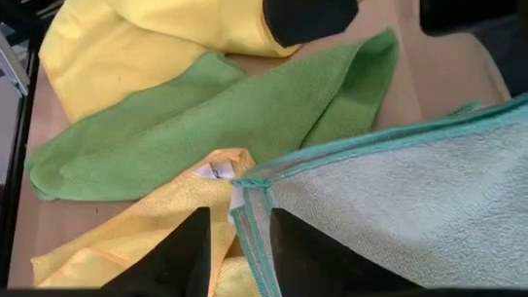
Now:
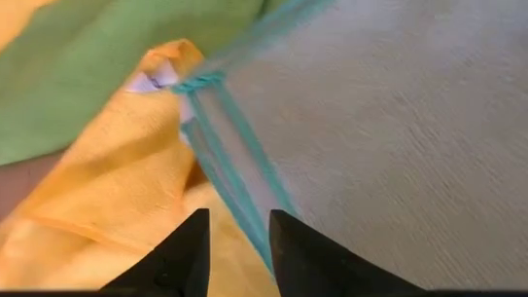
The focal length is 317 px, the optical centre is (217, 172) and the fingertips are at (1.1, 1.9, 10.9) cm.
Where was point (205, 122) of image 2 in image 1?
[250, 213]
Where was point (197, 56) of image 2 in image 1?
[251, 164]
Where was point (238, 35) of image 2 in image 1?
[284, 156]
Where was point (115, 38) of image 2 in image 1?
[192, 133]
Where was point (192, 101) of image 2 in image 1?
[243, 195]
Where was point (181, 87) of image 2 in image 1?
[236, 183]
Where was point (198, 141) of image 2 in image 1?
[242, 226]
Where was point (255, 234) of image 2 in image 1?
out of view
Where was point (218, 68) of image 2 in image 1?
[265, 176]
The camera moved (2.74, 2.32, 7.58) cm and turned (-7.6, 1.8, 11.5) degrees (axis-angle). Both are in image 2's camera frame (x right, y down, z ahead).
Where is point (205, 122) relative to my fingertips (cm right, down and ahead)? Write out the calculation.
In image 1: (250, 213)
Lens distortion: small
With the camera's turn undone = (250, 213) rotated by (7.6, -1.8, -11.5) degrees = (243, 165)
Parallax in y = 165 - 122 = 43 px
Pixels from centre = 165 - 172 = -7 px
Depth = (focal length × move down - pixels from centre × move ahead) / parallax = (317 × 2.32 - (-7) × 7.58) / 43 = (735.44 - (-53.06)) / 43 = 788.5 / 43 = 18.3 cm
Right of the camera = (x - centre x) × depth / focal length = (205 - 217) × 18.3 / 317 = -0.7 cm
Down from the camera = (y - centre y) × depth / focal length = (122 - 172) × 18.3 / 317 = -2.9 cm
Offset = (right, down, depth) - fingertips = (-0.7, -2.9, 18.3) - (1.1, 1.9, 10.9) = (-1.8, -4.8, 7.4) cm
Between the fingers? no
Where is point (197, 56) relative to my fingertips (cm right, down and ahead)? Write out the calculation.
In image 1: (251, 164)
Lens distortion: small
With the camera's turn undone = (251, 164) rotated by (7.6, -1.8, -11.5) degrees = (235, 116)
Parallax in y = 116 - 56 = 60 px
Pixels from centre = 116 - 172 = -56 px
Depth = (focal length × move down - pixels from centre × move ahead) / parallax = (317 × 2.32 - (-56) × 7.58) / 60 = (735.44 - (-424.48)) / 60 = 1159.92 / 60 = 19.3 cm
Right of the camera = (x - centre x) × depth / focal length = (197 - 217) × 19.3 / 317 = -1.2 cm
Down from the camera = (y - centre y) × depth / focal length = (56 - 172) × 19.3 / 317 = -7.1 cm
Offset = (right, down, depth) - fingertips = (-1.2, -7.1, 19.3) - (1.1, 1.9, 10.9) = (-2.3, -9.0, 8.4) cm
Between the fingers? no
